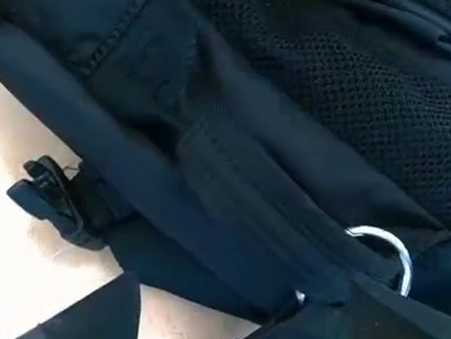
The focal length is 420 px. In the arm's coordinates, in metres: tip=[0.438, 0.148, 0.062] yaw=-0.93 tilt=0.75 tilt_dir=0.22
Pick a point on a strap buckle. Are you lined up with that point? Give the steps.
Strap buckle: pixel (43, 196)
Going straight down, the gripper lands at: (166, 319)
Gap right in the image ≈ -0.054 m
Gap up in the image ≈ 0.039 m
Image right, in the arm's axes = (cos(yaw), sin(yaw)) = (cos(-0.93), sin(-0.93)) = (0.598, -0.802)
Image up, in the arm's axes = (-sin(yaw), cos(yaw)) = (0.802, 0.598)
Move = gap right × image right + gap up × image up = -0.054 × (0.598, -0.802) + 0.039 × (0.802, 0.598) = (-0.001, 0.067) m
Target = tip + move = (0.438, 0.148) + (-0.001, 0.067) = (0.437, 0.215) m
Distance to move = √((-0.001)² + 0.067²) = 0.067 m
Lined up (within 0.02 m)? 0.067 ≥ 0.02, so no
